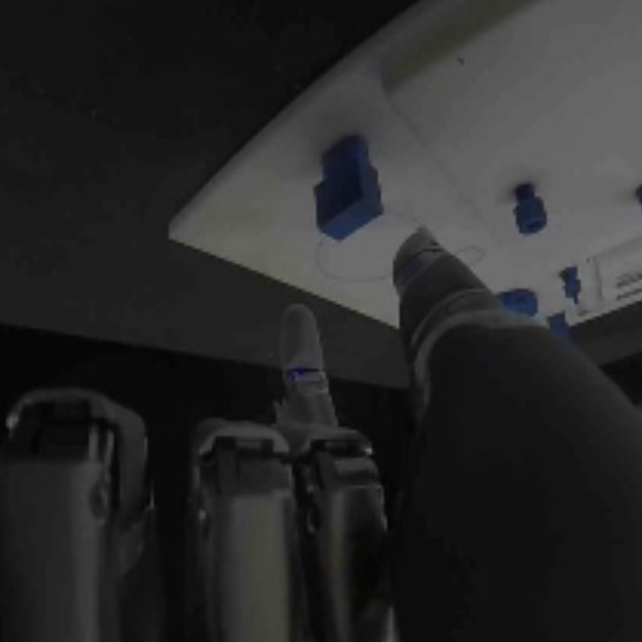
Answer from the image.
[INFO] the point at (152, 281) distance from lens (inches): 9.1
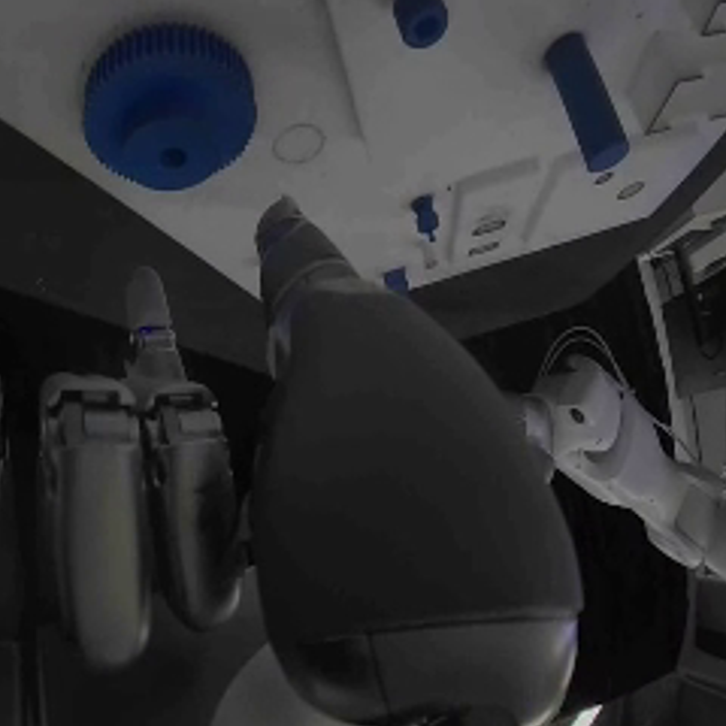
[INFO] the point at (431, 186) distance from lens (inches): 9.0
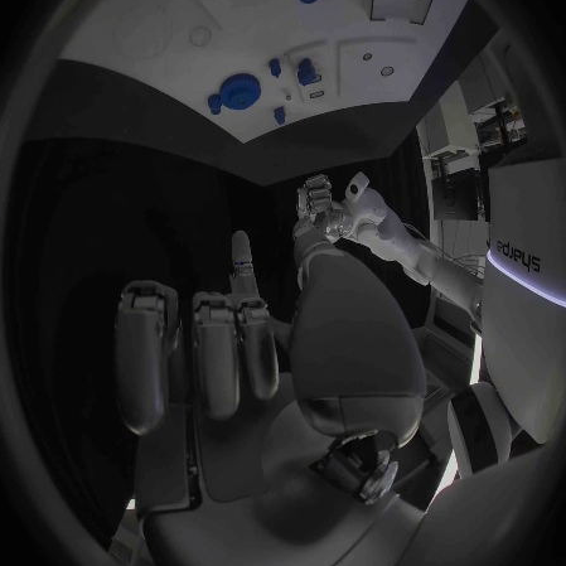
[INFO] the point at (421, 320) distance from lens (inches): 44.7
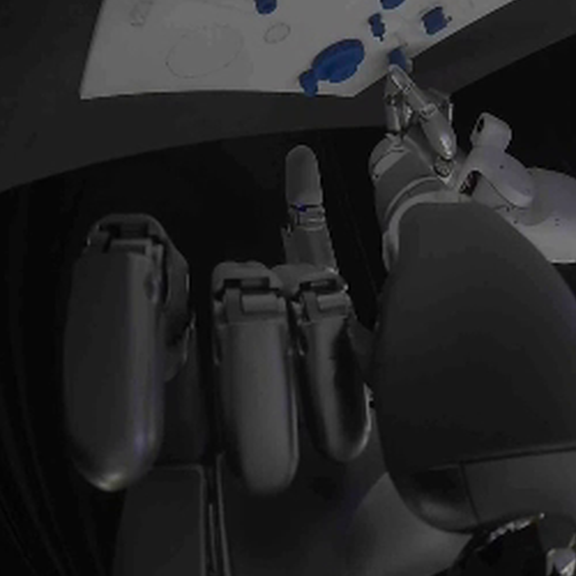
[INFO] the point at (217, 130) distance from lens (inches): 15.3
